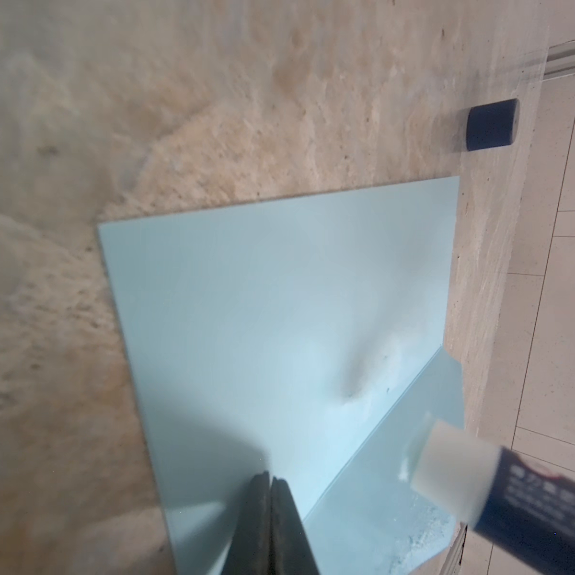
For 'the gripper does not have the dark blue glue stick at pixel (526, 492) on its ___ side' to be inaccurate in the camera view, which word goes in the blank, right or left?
right
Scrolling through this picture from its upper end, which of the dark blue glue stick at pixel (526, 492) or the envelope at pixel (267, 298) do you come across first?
the envelope
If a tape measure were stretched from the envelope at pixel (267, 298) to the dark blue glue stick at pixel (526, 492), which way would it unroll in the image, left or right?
right
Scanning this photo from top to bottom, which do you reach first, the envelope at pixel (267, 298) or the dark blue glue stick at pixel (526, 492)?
the envelope
